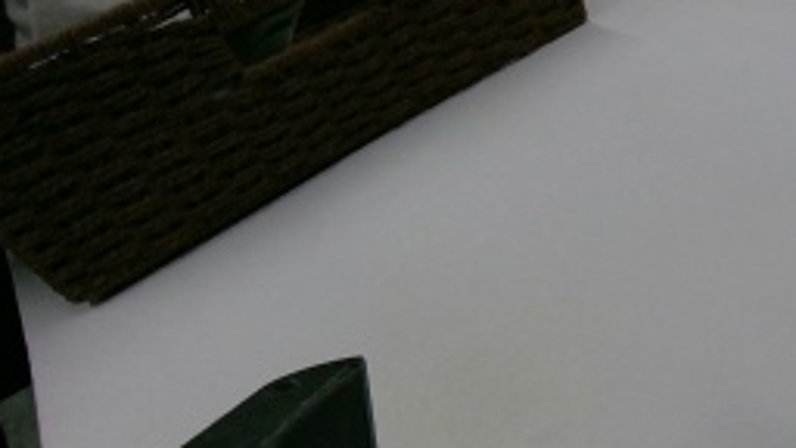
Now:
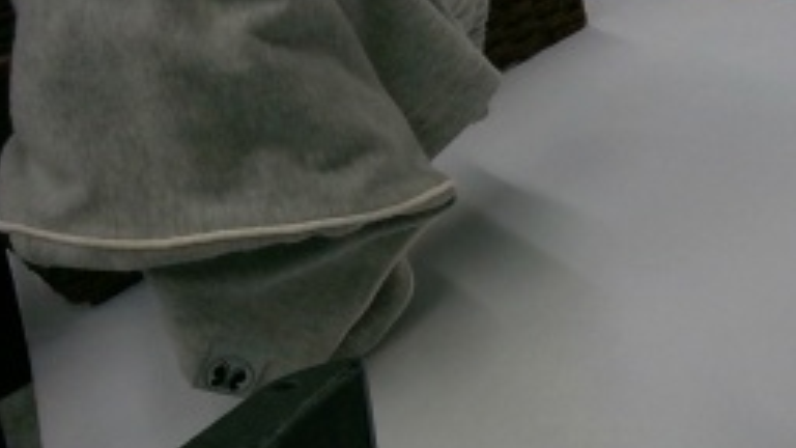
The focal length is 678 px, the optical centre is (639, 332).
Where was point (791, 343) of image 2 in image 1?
[791, 342]
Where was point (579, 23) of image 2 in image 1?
[579, 19]
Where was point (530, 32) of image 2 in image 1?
[529, 29]
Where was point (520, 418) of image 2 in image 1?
[520, 418]
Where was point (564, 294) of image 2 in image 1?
[564, 293]
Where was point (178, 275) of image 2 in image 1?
moved
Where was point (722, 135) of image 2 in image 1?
[722, 132]
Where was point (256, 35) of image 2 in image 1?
moved
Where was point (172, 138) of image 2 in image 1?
moved
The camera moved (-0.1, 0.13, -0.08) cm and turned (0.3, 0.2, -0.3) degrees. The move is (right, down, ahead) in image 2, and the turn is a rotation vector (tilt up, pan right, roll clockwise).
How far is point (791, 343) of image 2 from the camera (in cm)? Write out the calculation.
In image 1: (791, 342)
Lens distortion: small
Without the rotation = (791, 342) rotated by (-0.3, -0.2, 0.3) degrees = (788, 346)
Disparity in x = 788 − 791 = -3 px, too small to triangulate
Depth by eye ≈ 25.4 cm
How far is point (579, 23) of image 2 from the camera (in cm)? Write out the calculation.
In image 1: (579, 19)
Lens distortion: small
Without the rotation = (579, 19) rotated by (-0.3, -0.2, 0.3) degrees = (578, 23)
Disparity in x = 578 − 579 = -1 px, too small to triangulate
Depth by eye ≈ 49.5 cm
